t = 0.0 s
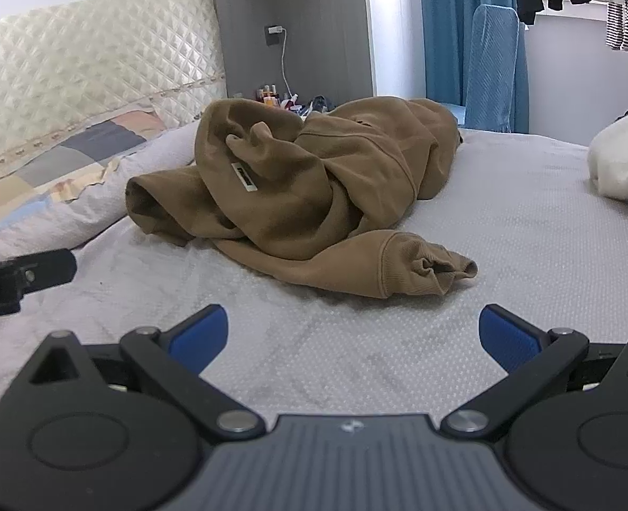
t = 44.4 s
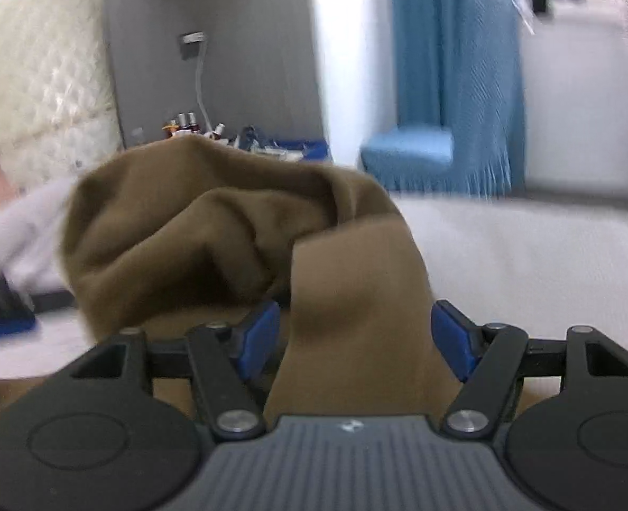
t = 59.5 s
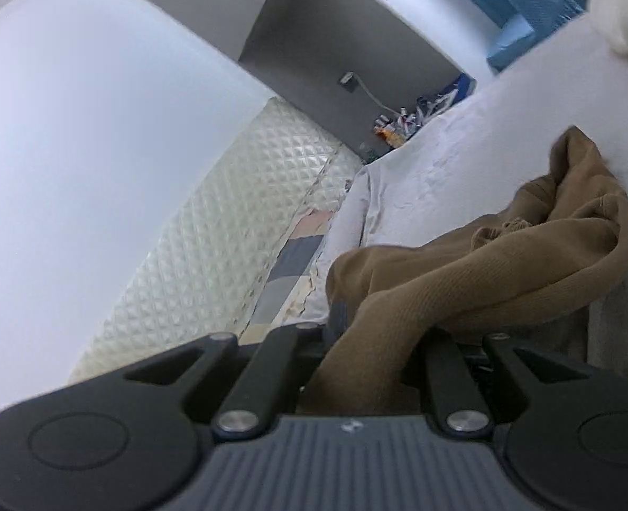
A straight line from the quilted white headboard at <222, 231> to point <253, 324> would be 35.7 cm long.
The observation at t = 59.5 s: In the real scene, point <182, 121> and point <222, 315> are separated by 84.7 cm, point to point.
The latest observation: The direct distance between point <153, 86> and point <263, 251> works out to 90.6 cm.
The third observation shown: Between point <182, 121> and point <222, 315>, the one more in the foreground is point <222, 315>.
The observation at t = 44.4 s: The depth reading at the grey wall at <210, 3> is 108.6 cm.
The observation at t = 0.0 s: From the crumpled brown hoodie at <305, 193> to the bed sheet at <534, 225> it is 31.0 cm.
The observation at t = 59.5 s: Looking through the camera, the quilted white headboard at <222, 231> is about 136.7 cm away.
